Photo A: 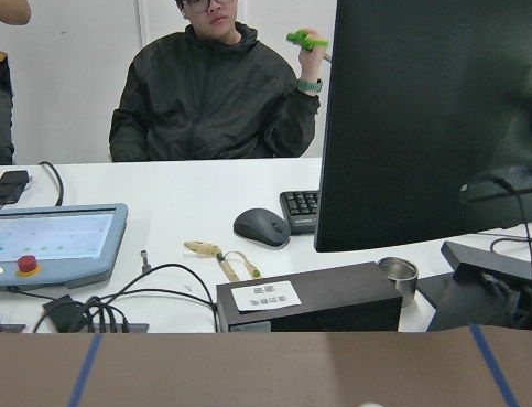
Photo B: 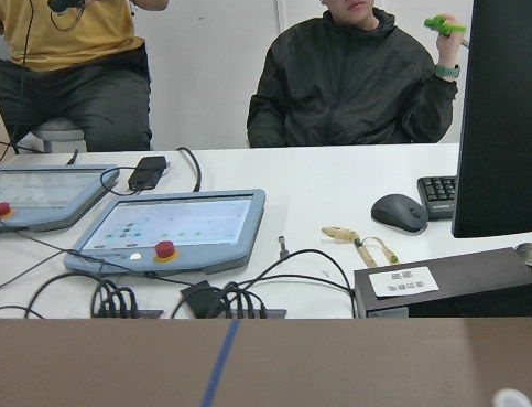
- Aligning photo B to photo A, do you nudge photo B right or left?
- Left.
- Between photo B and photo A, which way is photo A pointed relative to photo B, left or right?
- Right.
